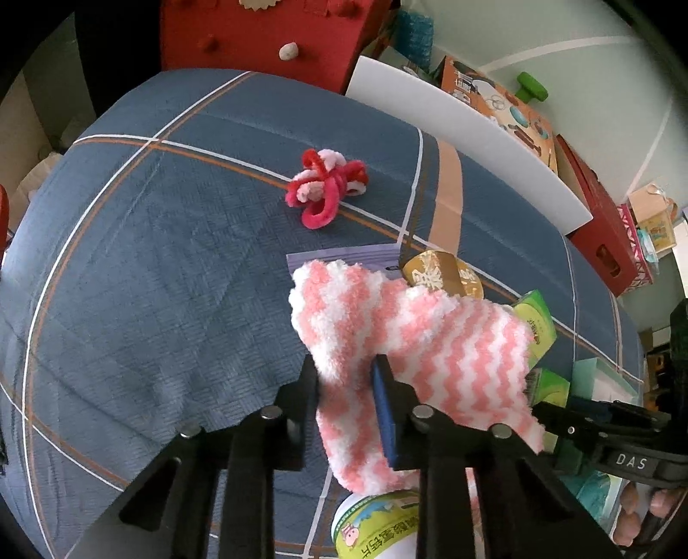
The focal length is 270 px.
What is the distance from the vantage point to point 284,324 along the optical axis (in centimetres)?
13.2

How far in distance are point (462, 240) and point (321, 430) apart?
16.6 centimetres

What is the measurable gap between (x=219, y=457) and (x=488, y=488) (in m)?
0.08

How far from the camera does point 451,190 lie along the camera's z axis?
0.675 feet

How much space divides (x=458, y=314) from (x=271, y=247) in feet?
0.35

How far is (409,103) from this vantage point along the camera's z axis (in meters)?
0.24

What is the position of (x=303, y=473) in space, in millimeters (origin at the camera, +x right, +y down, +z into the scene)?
(-21, 93, 114)

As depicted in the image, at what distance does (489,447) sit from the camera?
0.06 meters

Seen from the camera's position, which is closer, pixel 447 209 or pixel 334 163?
pixel 334 163

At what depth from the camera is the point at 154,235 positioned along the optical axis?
0.395ft

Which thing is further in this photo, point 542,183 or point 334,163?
point 542,183

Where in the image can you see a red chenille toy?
[325,189]

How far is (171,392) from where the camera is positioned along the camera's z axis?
4.14 inches

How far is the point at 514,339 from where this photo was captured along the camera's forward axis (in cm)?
13.1

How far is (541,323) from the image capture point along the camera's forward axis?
0.530ft

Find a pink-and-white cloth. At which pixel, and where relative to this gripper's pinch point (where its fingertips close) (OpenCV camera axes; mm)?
[413,340], offset (33, -14, -12)

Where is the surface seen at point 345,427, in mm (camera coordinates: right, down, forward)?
(1, 58, 107)

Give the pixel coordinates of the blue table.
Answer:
(151,280)

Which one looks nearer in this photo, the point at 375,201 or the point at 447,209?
the point at 375,201

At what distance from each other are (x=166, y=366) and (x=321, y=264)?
93 millimetres
